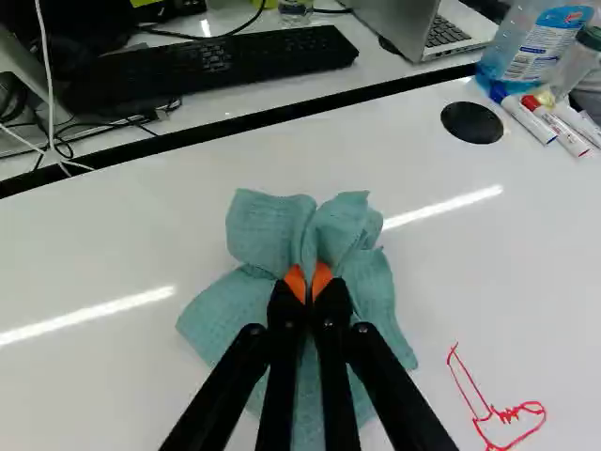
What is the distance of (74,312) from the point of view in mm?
212

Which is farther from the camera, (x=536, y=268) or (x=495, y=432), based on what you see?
(x=536, y=268)

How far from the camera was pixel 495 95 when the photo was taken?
13.60 inches

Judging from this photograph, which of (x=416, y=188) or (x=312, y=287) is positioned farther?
(x=416, y=188)

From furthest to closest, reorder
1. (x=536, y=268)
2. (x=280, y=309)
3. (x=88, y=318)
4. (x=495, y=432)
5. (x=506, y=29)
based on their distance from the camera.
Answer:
(x=506, y=29) > (x=536, y=268) > (x=88, y=318) > (x=495, y=432) > (x=280, y=309)

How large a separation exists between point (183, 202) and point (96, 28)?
414 mm

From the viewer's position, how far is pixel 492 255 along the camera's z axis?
0.793 ft

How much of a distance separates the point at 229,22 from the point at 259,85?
0.732ft

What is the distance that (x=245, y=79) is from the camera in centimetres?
35.1

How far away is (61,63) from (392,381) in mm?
592

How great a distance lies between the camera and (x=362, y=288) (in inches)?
7.34

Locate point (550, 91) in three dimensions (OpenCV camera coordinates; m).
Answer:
(0.387, -0.227, 0.341)

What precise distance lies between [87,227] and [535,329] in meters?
0.48

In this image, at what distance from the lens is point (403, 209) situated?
266 millimetres

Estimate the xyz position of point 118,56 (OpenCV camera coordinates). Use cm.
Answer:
(-30.4, -28.3, 34.7)

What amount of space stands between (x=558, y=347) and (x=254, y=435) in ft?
0.93

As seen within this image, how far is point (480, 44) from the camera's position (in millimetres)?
390

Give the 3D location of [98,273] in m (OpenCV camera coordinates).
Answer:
(-0.218, 0.042, 0.229)

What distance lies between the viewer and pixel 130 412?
0.590 feet

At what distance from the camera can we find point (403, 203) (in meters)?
0.27

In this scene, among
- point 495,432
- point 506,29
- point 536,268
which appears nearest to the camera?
point 495,432

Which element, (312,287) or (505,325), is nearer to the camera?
(312,287)

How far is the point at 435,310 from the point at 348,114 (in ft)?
0.95
